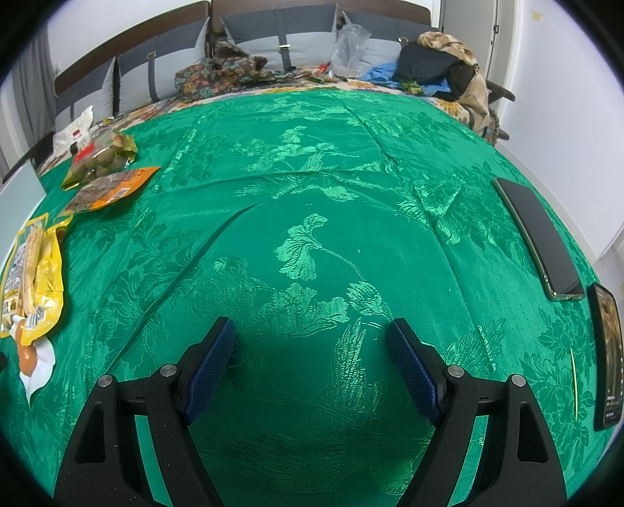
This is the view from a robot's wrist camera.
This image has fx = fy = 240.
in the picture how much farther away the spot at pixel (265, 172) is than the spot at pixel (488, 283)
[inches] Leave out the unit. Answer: 2.9
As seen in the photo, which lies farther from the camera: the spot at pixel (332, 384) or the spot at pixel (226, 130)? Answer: spot at pixel (226, 130)
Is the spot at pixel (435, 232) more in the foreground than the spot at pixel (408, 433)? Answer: No
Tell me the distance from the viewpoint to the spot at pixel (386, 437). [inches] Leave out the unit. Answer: 3.2
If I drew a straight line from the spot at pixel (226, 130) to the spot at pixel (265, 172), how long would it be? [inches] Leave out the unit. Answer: 5.4
